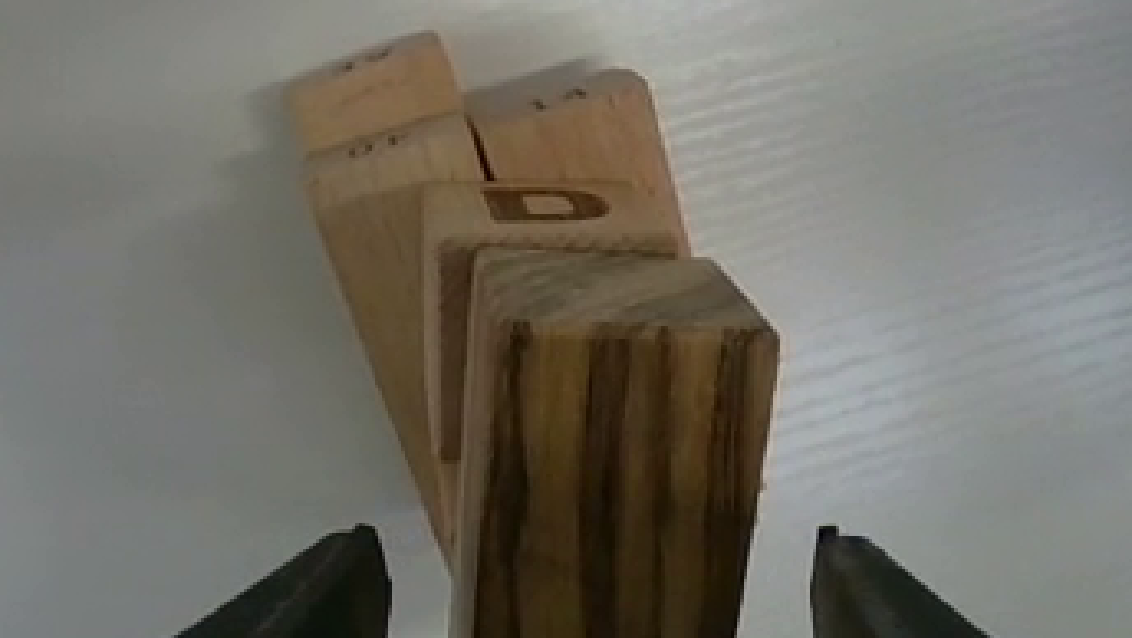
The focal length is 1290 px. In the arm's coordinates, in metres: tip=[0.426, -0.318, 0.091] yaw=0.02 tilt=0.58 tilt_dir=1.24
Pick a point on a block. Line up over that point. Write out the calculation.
Block: pixel (620, 389)
Going straight down, the gripper lands at: (592, 553)
Gap right in the image ~ 0.001 m
Gap up in the image ~ 0.024 m
Image right, in the arm's axes = (cos(yaw), sin(yaw)) = (cos(0.02), sin(0.02)) = (1.000, 0.020)
Image up, in the arm's axes = (-sin(yaw), cos(yaw)) = (-0.020, 1.000)
Move = gap right * image right + gap up * image up = 0.001 * (1.000, 0.020) + 0.024 * (-0.020, 1.000) = (0.001, 0.024) m
Target = tip + move = (0.426, -0.318) + (0.001, 0.024) = (0.427, -0.294) m
Distance to move = sqrt(0.001**2 + 0.024**2) = 0.024 m
Lined up to begin with (within 0.02 m)? 0.024 >= 0.02, so no
